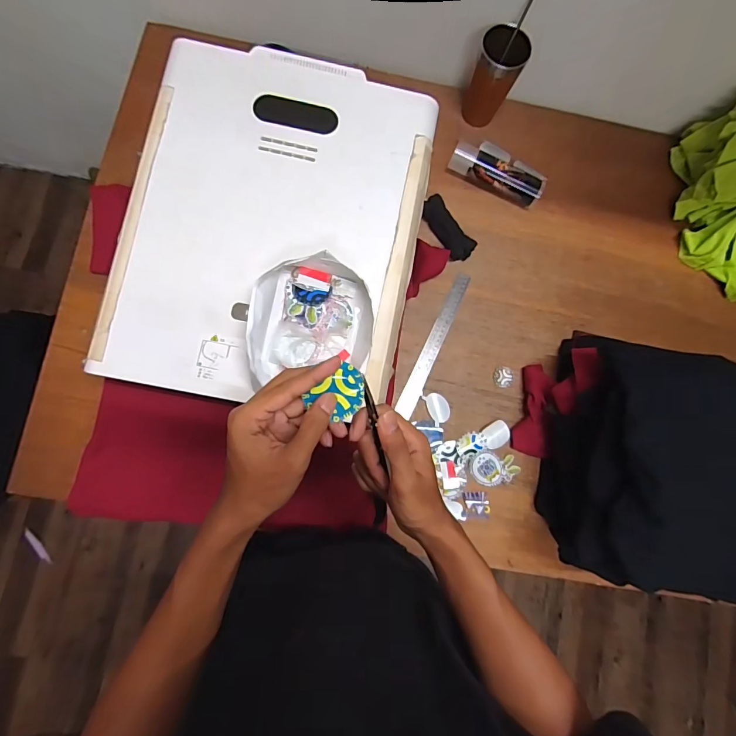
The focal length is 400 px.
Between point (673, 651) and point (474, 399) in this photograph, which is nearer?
point (474, 399)

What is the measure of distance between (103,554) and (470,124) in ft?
5.63

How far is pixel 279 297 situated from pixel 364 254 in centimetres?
13.4

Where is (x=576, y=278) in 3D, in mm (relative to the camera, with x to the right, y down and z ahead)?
(410, -176, 791)

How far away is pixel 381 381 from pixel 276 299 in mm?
182

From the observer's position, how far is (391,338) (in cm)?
57.4

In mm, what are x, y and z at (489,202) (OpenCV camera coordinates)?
(239, -325, 791)

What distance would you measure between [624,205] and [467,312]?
0.41 m

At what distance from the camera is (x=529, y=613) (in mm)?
1479

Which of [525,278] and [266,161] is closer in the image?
[266,161]

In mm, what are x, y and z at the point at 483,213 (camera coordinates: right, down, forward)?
(223, -299, 782)

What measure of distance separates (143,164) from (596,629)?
6.325 feet

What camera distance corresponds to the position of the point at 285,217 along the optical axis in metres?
0.57

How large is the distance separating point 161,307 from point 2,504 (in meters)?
1.31

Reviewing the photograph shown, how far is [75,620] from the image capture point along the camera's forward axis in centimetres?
135.6

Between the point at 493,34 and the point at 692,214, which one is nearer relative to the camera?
the point at 493,34

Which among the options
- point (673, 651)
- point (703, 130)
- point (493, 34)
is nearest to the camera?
point (493, 34)

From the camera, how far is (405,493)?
13.69 inches

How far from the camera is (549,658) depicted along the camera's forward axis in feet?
1.21

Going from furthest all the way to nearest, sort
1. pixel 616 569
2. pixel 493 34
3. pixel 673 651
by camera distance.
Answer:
pixel 673 651, pixel 493 34, pixel 616 569

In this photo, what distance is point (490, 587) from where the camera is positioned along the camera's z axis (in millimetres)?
374

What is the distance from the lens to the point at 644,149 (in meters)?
0.83

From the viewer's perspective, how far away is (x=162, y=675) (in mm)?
316
